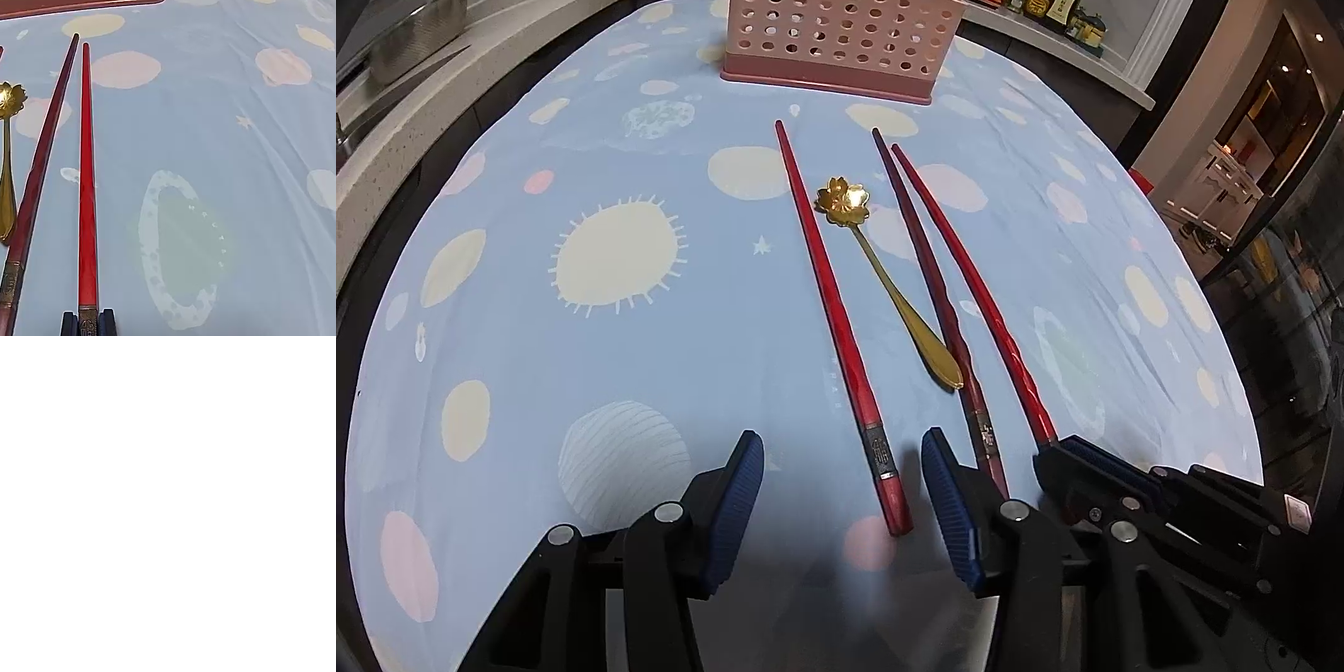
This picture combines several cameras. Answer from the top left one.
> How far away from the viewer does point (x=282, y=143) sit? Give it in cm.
18.0
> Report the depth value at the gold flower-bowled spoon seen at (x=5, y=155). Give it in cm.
17.3
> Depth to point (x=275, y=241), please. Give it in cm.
14.1
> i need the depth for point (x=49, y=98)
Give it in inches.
8.1
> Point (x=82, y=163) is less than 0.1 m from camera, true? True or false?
False
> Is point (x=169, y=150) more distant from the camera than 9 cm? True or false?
True
